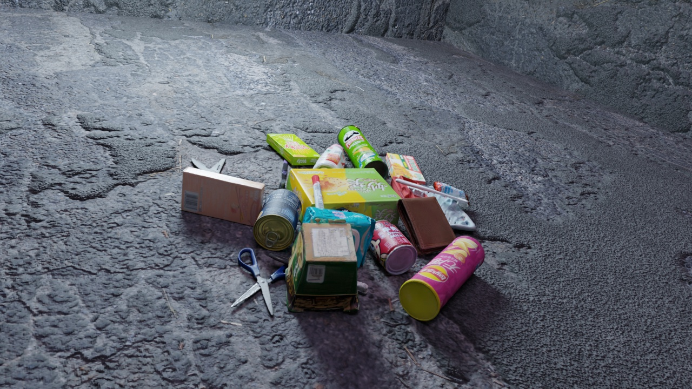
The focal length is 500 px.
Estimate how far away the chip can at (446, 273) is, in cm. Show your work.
Edges: (474, 238), (408, 313)
Actual size across the line of sight: about 17.6 cm
Size in pixels = sqrt((474 - 408)^2 + (313 - 238)^2) = 100 px
Depth = focal length * actual size / size in pixels = 500 * 17.6 / 100 = 88.0 cm
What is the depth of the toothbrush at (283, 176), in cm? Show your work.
Edges: (286, 160), (282, 188)
Actual size across the line of sight: about 6.9 cm
Size in pixels = sqrt((286 - 282)^2 + (188 - 160)^2) = 28 px
Depth = focal length * actual size / size in pixels = 500 * 6.9 / 28 = 123.2 cm
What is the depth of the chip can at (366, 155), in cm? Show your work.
Edges: (345, 126), (385, 179)
Actual size across the line of sight: about 17.3 cm
Size in pixels = sqrt((385 - 345)^2 + (179 - 126)^2) = 66 px
Depth = focal length * actual size / size in pixels = 500 * 17.3 / 66 = 131.1 cm
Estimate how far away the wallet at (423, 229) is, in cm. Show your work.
Edges: (411, 198), (439, 251)
Actual size across the line of sight: about 12.3 cm
Size in pixels = sqrt((439 - 411)^2 + (251 - 198)^2) = 60 px
Depth = focal length * actual size / size in pixels = 500 * 12.3 / 60 = 102.5 cm
